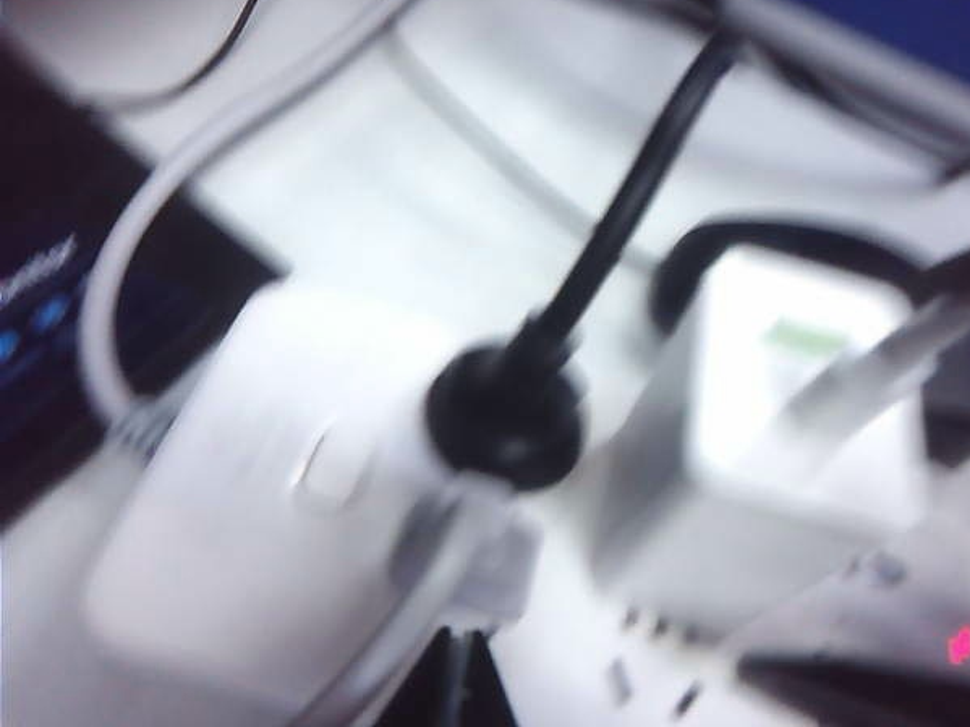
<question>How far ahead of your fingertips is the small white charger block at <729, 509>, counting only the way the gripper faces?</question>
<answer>1.5 centimeters</answer>
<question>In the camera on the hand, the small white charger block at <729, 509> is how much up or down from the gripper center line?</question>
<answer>0.8 centimeters up</answer>
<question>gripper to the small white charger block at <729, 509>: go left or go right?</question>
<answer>right</answer>
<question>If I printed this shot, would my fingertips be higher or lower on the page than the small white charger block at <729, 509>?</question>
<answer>lower</answer>
